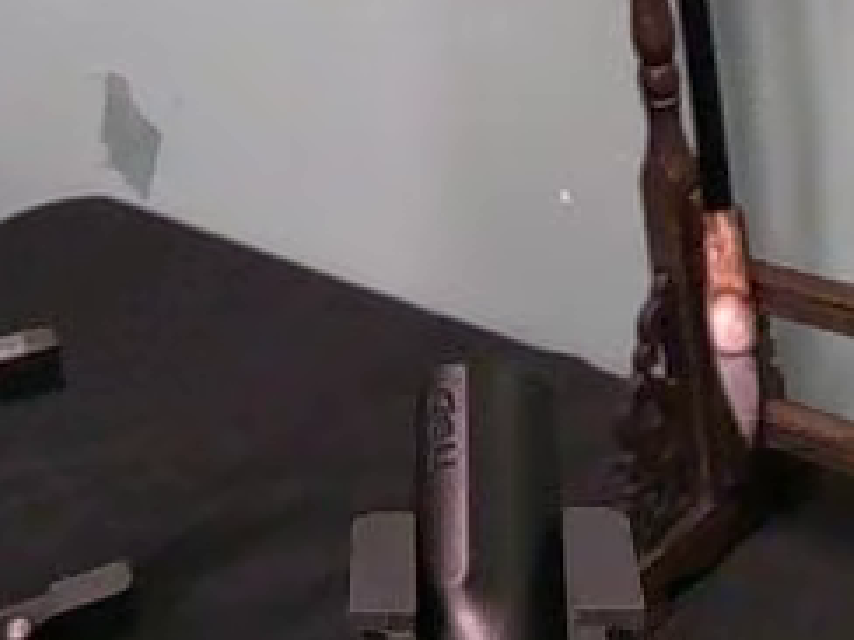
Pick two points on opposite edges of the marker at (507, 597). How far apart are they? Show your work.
Actual size ≈ 1.6 cm
Edges: (418, 601), (565, 595)
Size in pixels = sqrt((565 - 418)^2 + (601 - 595)^2) = 147 px
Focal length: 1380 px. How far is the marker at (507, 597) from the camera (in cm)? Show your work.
Depth = focal length * actual size / size in pixels = 1380 * 1.6 / 147 = 15.0 cm
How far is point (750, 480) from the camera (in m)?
0.429
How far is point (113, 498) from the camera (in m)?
0.534
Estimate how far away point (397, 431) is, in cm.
53.7
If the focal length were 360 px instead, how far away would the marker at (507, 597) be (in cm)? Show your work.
Depth = focal length * actual size / size in pixels = 360 * 1.6 / 147 = 3.9 cm
